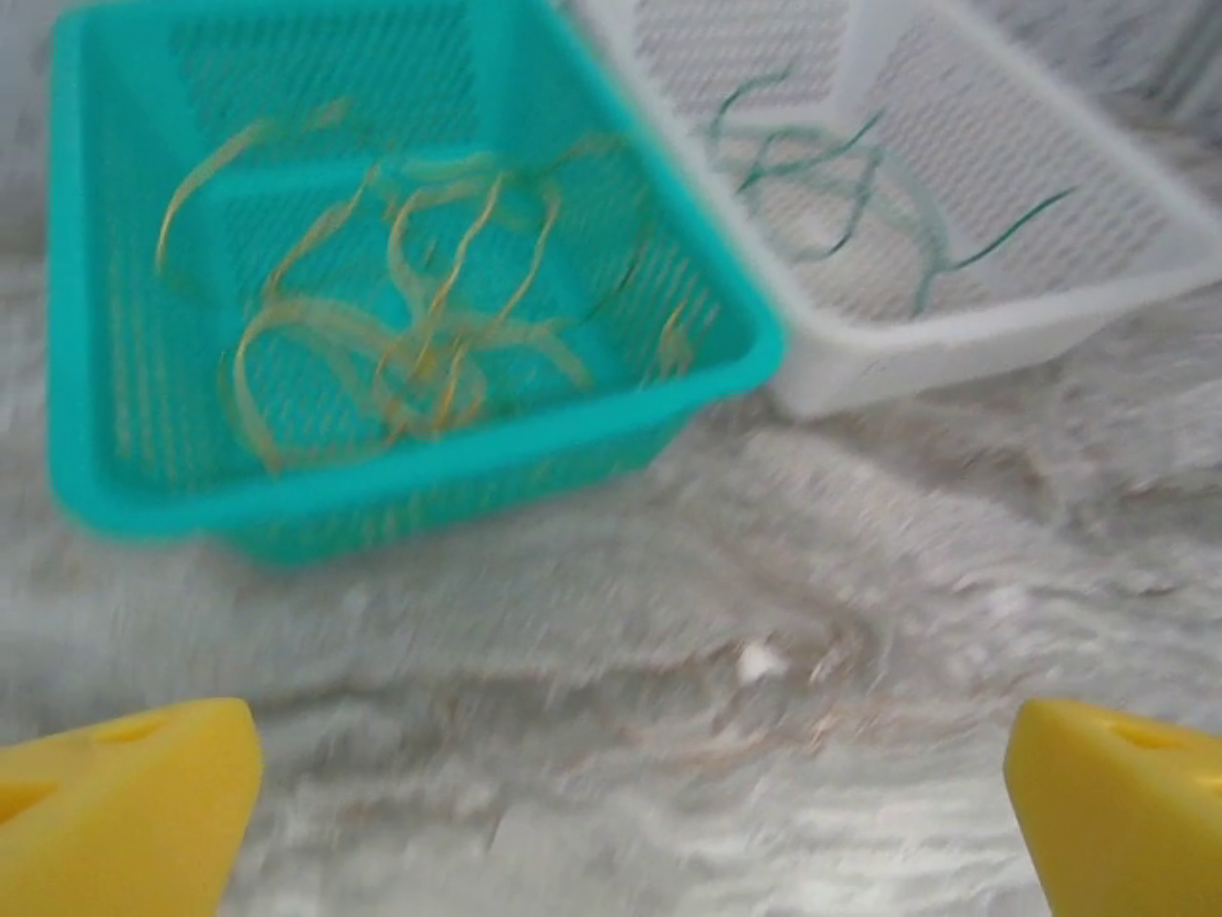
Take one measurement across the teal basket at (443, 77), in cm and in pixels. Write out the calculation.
Actual size ≈ 27.1 cm
Edges: (50, 281), (753, 281)
Size in the image = 753 - 50 = 703 px
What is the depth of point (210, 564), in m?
0.328
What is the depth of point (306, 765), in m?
0.286
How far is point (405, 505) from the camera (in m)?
0.297
